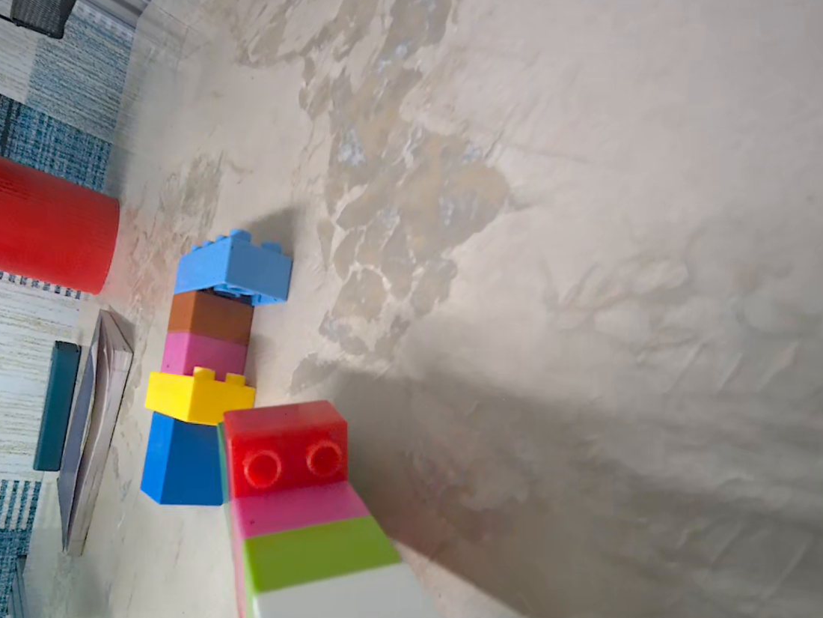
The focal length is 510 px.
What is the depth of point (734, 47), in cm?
10.7
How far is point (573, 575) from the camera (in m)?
0.116
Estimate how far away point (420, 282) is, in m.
0.170
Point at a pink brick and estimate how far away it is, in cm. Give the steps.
Location: (191, 350)
Opposite edges: (164, 351), (245, 361)
Apparent size = sqrt((245 - 164)^2 + (361 - 351)^2) = 82 px
Physical size: about 4.0 cm
Depth = focal length * physical size / apparent size = 510 * 4.0 / 82 = 24.9 cm
